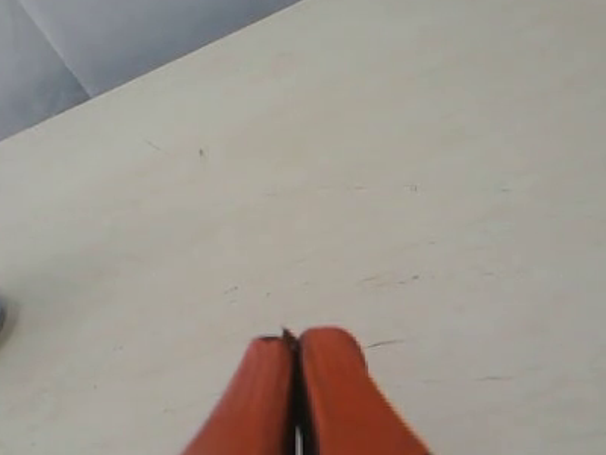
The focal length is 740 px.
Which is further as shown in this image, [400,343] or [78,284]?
[78,284]

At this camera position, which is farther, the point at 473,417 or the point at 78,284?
the point at 78,284

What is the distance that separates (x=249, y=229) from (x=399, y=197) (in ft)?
0.307

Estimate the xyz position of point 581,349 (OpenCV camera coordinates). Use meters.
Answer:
(0.112, 0.049, 0.308)

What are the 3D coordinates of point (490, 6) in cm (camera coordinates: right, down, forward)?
(13.4, -15.8, 53.1)

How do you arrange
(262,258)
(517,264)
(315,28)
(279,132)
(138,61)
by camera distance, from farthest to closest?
(138,61) → (315,28) → (279,132) → (262,258) → (517,264)

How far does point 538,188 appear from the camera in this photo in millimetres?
382

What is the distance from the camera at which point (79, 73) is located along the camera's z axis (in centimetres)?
71.3

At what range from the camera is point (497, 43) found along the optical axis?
49.3 centimetres

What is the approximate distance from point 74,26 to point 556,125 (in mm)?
463

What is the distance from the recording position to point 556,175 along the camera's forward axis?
38.5 cm

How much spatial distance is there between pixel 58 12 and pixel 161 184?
0.823 ft

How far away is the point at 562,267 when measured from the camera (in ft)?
1.119

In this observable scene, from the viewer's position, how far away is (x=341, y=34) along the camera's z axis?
590 mm

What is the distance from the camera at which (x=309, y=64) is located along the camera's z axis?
572mm

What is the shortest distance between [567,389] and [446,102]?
8.69 inches

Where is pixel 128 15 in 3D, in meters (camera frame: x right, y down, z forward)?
(-0.163, -0.197, 0.686)

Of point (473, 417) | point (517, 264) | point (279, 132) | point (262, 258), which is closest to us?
point (473, 417)

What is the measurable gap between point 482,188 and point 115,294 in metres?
0.225

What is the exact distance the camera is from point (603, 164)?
0.377 metres

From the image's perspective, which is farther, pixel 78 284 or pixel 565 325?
pixel 78 284

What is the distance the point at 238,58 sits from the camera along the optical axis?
63.1 centimetres

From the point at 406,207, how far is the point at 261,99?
0.196 meters
